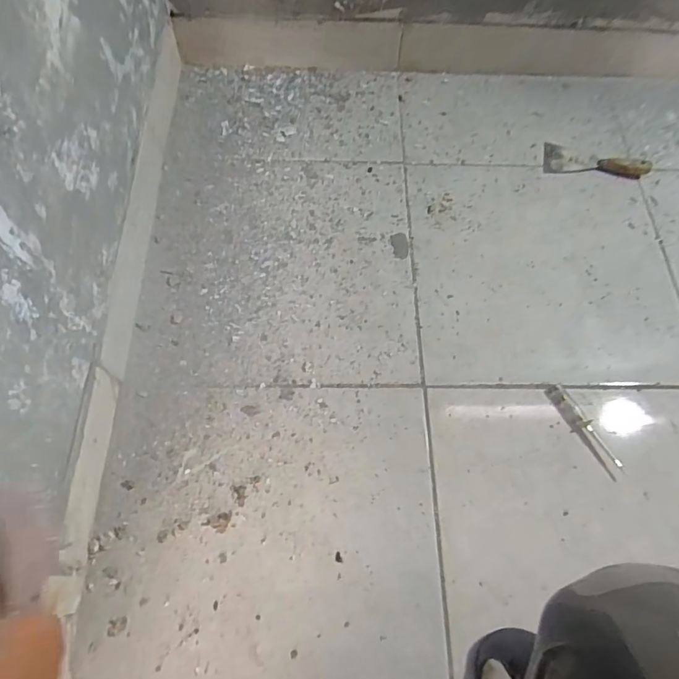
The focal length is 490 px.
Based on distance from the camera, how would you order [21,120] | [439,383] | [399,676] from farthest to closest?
[439,383]
[399,676]
[21,120]

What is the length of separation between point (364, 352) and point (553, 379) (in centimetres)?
25.9

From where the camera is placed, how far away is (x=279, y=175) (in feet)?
2.64

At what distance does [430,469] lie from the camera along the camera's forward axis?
61.5 centimetres

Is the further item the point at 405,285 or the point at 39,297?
the point at 405,285

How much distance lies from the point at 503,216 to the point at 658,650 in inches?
27.39

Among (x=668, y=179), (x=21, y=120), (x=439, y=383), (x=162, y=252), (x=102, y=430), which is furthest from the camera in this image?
(x=668, y=179)

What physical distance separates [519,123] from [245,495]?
0.76 m

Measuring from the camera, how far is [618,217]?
0.77m

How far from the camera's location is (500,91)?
889mm

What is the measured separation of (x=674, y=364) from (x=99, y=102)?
81.3 cm

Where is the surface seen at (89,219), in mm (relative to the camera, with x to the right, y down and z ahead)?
(-287, -138, 560)

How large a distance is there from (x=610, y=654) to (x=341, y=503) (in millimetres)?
422

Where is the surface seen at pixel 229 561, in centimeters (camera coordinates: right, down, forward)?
(-12.7, 25.6, 56.2)

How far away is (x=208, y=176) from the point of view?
797mm

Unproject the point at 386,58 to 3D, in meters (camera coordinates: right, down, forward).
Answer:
(0.086, -0.516, 0.893)

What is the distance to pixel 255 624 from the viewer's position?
53.7cm

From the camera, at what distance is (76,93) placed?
52.1 cm

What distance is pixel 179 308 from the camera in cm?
69.9

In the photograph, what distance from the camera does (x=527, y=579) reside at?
1.863ft

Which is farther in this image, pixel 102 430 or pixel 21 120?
pixel 102 430

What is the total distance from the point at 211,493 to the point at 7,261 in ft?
1.10
